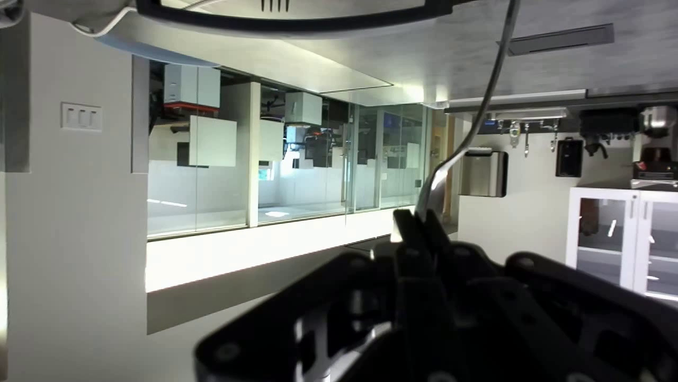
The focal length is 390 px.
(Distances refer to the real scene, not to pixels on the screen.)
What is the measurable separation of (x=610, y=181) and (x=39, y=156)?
3.36 meters

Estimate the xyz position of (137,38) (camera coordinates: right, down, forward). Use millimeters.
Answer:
(-529, -396, 1004)

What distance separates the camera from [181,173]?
15.536ft

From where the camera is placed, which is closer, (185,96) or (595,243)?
(595,243)

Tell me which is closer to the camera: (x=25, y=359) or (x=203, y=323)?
(x=25, y=359)

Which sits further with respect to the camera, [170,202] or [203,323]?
[170,202]

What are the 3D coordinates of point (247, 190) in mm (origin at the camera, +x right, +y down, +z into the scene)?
(-1326, -22, 5428)

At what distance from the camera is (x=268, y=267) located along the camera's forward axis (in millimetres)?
3711

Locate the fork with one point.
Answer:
(275, 5)

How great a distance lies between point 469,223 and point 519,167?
64.3cm

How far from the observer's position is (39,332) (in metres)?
1.78

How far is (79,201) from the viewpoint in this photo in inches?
72.99

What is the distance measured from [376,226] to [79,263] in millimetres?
4283

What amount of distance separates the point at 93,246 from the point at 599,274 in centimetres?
305.8

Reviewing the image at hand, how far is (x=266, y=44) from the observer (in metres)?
0.98

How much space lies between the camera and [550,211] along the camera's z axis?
2945mm

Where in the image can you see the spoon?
(436, 188)

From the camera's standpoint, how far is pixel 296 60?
1.14 m

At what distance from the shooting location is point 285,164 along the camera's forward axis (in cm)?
601.3
